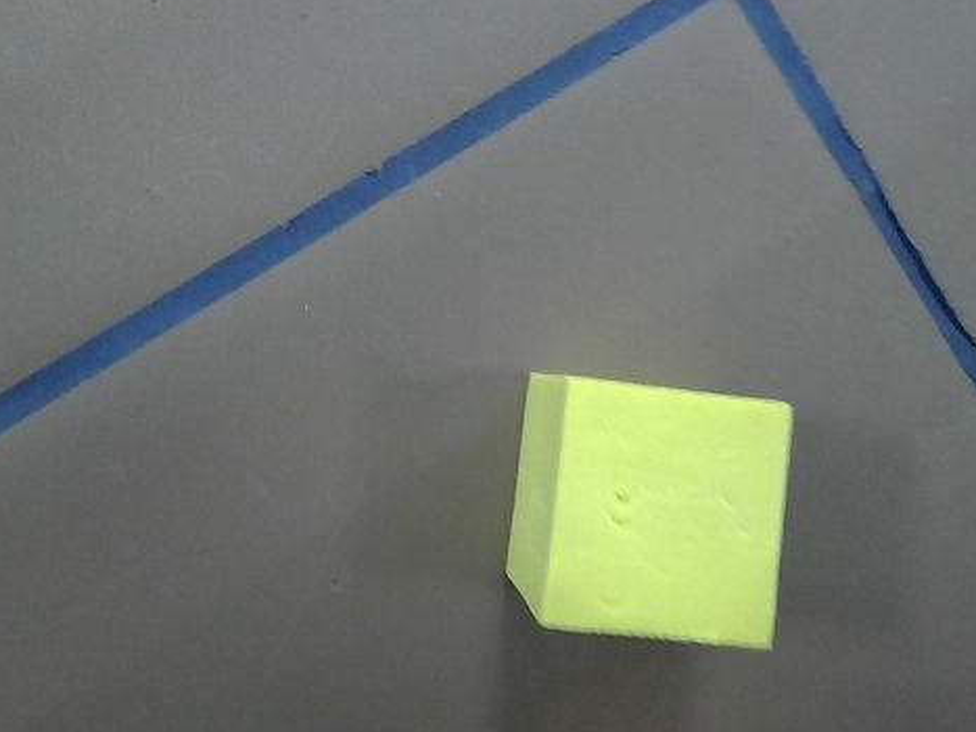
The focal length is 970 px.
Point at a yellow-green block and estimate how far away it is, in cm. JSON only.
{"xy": [648, 511], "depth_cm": 23.6}
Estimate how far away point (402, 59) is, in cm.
29.9
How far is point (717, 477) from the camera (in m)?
0.238
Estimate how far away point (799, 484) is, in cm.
31.0
